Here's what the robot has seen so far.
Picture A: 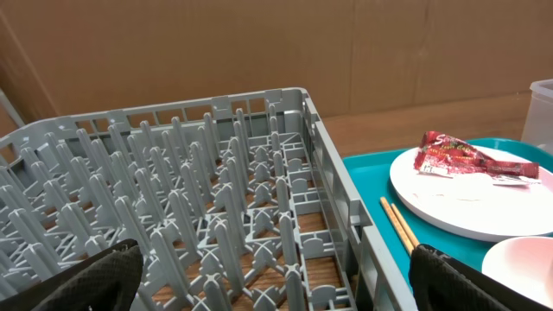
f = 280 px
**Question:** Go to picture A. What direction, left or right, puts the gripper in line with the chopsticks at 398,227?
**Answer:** right

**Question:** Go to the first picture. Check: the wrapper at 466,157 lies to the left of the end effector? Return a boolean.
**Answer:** false

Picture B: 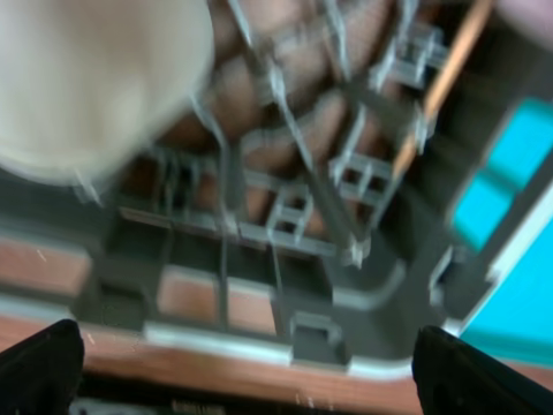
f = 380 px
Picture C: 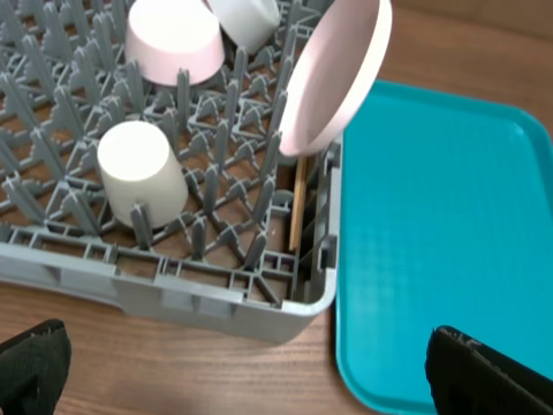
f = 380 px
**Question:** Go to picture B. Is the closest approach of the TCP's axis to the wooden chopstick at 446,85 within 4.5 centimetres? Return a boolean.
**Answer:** false

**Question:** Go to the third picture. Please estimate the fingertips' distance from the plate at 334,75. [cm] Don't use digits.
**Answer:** thirty-six centimetres

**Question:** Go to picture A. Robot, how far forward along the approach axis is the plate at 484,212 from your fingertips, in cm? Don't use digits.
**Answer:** eighteen centimetres

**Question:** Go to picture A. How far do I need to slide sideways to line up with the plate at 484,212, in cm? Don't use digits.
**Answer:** right twenty-three centimetres

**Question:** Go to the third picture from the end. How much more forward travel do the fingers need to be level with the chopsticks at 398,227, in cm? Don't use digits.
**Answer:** eighteen centimetres

